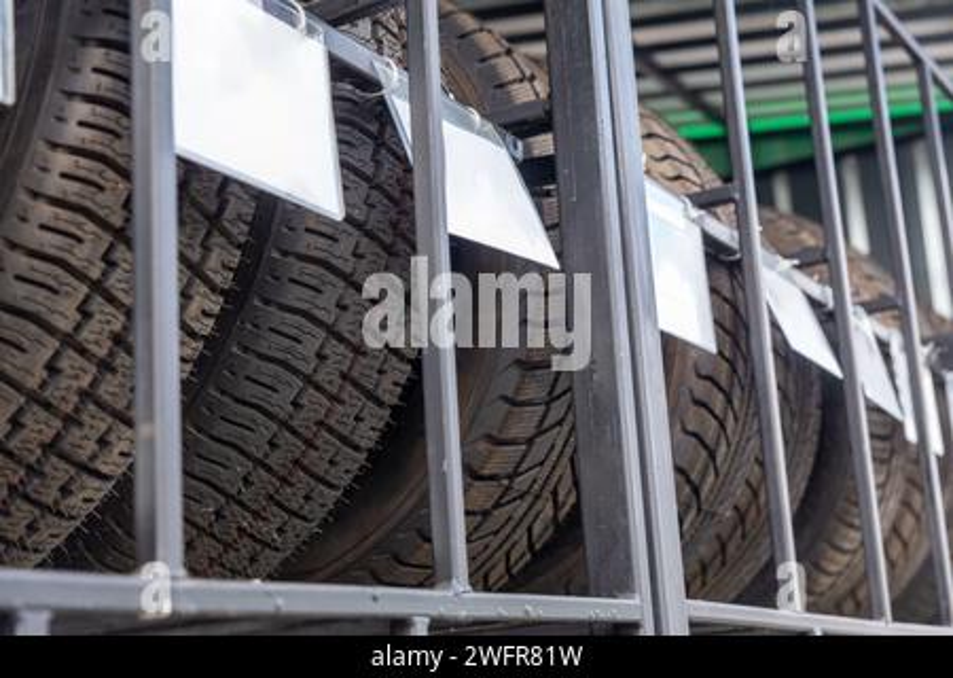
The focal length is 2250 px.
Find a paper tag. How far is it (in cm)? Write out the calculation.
Position in the image: (477, 179)
Endpoints: (382, 64), (551, 268)
Size in the image = sqrt((551 - 382)^2 + (268 - 64)^2) = 265 px
True size ≈ 25.0 cm
Distance from the camera = focal length * true size / size in the image = 2250 * 25.0 / 265 = 212.3 cm
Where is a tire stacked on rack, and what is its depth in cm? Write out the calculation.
Position in the image: (835, 465)
Endpoints: (814, 223), (848, 613)
Size in the image = sqrt((848 - 814)^2 + (613 - 223)^2) = 391 px
True size ≈ 60.3 cm
Distance from the camera = focal length * true size / size in the image = 2250 * 60.3 / 391 = 347.0 cm
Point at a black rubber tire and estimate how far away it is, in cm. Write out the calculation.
Position in the image: (286, 376)
Endpoints: (193, 571), (388, 113)
Size in the image = sqrt((388 - 193)^2 + (571 - 113)^2) = 498 px
True size ≈ 48.2 cm
Distance from the camera = focal length * true size / size in the image = 2250 * 48.2 / 498 = 217.8 cm
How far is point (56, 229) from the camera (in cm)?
188.3
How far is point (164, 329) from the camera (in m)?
1.609
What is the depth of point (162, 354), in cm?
160.6
